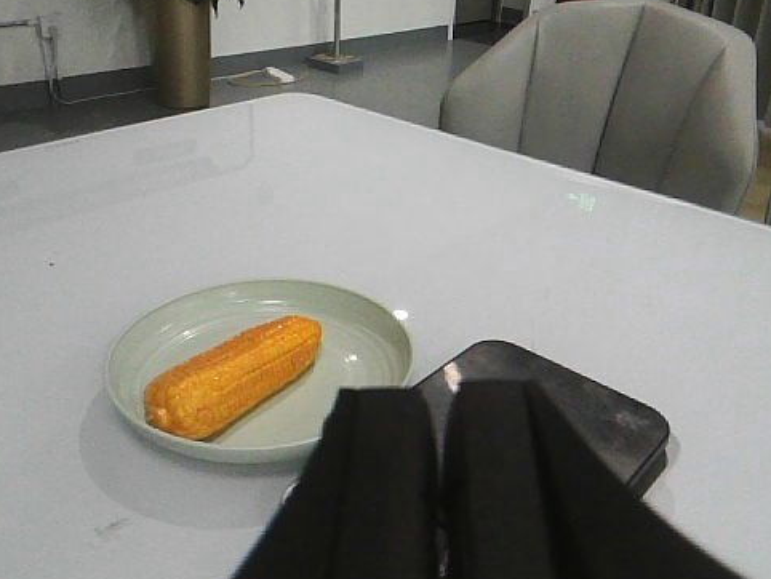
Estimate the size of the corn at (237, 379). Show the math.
Real size ~ 12.3 cm
Opposite edges: (148, 424), (320, 338)
Size in pixels = sqrt((320 - 148)**2 + (424 - 338)**2) = 192 px
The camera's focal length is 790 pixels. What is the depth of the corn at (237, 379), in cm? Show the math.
Depth = focal length * real size / size in pixels = 790 * 12.3 / 192 = 50.6 cm
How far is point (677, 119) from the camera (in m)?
1.15
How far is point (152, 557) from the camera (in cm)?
39.7
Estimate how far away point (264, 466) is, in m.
0.46
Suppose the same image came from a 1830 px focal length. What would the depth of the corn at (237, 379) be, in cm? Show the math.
Depth = focal length * real size / size in pixels = 1830 * 12.3 / 192 = 117.2 cm
